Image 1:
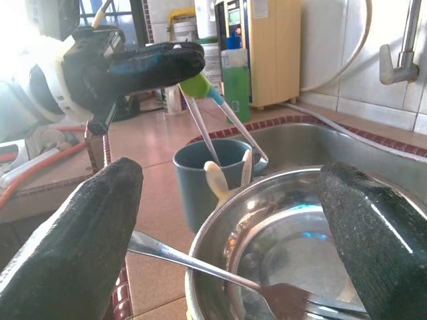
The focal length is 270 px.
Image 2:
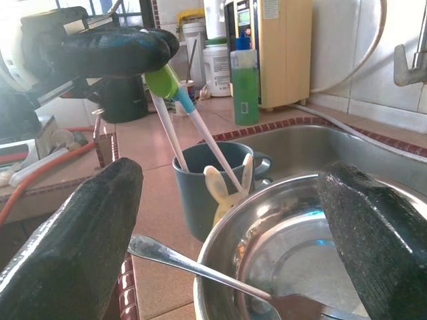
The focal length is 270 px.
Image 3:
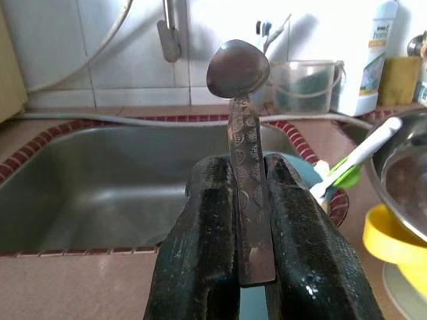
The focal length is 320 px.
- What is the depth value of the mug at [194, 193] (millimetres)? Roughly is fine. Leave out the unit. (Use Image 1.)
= 261
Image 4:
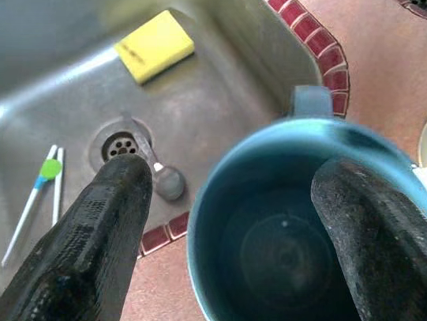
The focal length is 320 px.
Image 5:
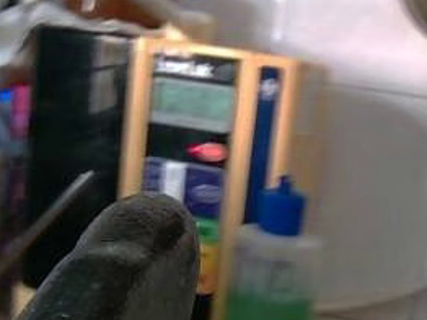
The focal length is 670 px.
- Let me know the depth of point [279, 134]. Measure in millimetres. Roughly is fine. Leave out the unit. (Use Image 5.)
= 490
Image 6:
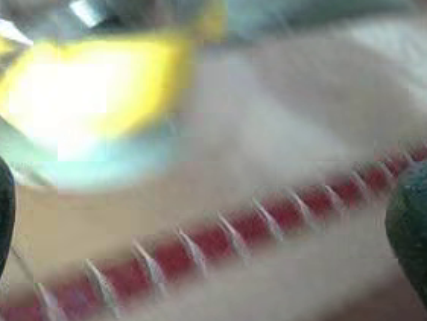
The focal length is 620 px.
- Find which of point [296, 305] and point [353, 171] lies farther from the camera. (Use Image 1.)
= point [296, 305]
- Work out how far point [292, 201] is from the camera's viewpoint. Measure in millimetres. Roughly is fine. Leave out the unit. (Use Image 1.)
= 214
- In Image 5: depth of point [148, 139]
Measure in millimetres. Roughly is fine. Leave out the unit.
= 523
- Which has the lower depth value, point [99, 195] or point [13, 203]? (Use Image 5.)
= point [99, 195]
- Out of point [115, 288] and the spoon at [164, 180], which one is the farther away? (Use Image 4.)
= spoon at [164, 180]
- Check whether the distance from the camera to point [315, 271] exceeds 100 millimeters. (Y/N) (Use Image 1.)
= Y.
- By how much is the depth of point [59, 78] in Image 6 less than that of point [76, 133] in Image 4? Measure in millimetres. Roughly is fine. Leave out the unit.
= 190
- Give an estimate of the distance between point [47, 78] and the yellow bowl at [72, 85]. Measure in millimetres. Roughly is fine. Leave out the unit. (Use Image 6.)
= 10
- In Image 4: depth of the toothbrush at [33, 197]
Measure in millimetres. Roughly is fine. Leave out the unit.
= 392
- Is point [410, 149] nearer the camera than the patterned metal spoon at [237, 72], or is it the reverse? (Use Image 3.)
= patterned metal spoon at [237, 72]
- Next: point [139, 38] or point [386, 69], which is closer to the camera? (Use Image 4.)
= point [386, 69]
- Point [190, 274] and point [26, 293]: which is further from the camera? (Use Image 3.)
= point [26, 293]
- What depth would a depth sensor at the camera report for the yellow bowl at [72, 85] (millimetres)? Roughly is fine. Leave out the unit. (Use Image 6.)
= 242
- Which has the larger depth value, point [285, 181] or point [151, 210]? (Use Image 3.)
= point [151, 210]
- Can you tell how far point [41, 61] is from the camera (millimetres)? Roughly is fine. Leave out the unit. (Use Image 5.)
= 562
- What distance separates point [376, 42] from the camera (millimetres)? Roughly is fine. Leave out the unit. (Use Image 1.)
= 546
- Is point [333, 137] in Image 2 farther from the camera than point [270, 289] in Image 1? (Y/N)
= Y.
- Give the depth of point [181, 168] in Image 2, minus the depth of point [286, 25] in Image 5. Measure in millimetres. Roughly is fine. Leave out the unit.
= -390
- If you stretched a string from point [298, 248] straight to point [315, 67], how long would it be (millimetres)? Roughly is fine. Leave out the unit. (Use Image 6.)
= 174
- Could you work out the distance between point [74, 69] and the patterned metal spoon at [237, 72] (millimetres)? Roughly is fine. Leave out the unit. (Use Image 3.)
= 560
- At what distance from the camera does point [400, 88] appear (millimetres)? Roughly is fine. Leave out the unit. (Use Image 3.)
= 597
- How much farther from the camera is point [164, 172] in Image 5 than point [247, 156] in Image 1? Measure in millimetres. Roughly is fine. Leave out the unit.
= 263
